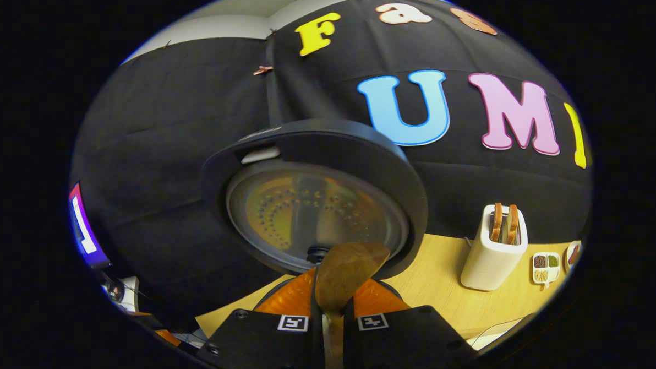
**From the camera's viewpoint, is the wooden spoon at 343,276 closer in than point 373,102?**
yes

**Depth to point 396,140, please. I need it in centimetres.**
about 59.9cm

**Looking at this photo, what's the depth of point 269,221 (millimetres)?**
about 197mm

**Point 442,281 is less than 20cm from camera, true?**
no

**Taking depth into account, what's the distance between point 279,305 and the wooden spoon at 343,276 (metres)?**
about 0.043m

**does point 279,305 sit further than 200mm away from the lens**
no

